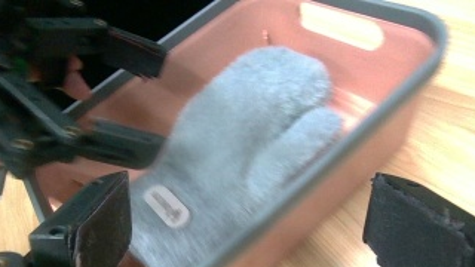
As far as I can tell, the white label @ column 161, row 199 is eight inches from the camera.
